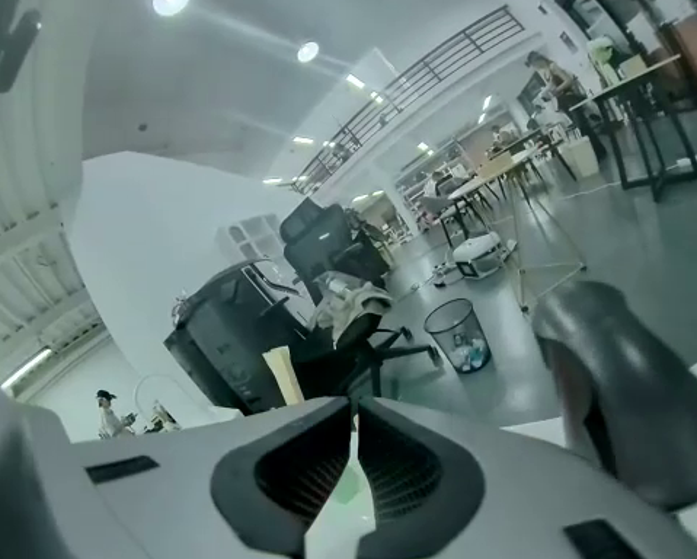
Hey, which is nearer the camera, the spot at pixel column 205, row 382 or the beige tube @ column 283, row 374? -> I'd say the beige tube @ column 283, row 374.
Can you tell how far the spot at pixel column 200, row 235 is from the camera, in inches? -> About 100.5 inches.
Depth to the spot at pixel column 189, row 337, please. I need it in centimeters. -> It's 153.5 centimeters away.
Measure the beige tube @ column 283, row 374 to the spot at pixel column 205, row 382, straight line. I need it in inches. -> Roughly 69.7 inches in a straight line.
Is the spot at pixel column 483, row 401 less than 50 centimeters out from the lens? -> No
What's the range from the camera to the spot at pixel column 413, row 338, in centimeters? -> I'd say 149.0 centimeters.
